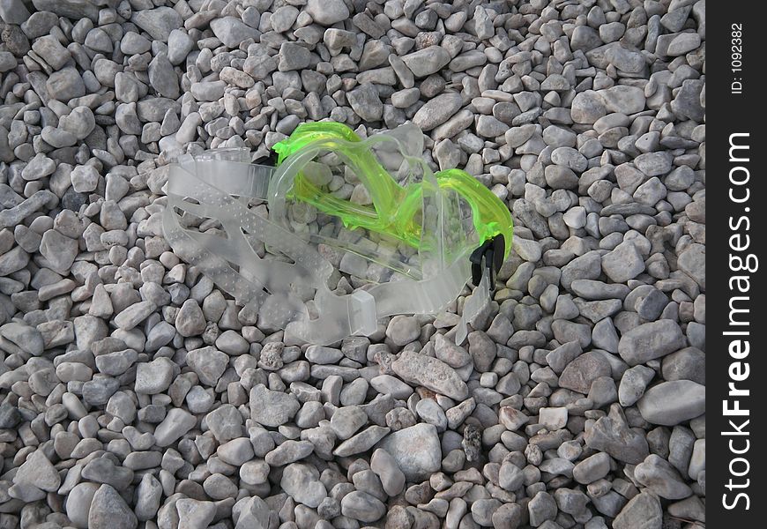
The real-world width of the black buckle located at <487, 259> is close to 20 millimeters.
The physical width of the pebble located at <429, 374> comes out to 19 millimeters.
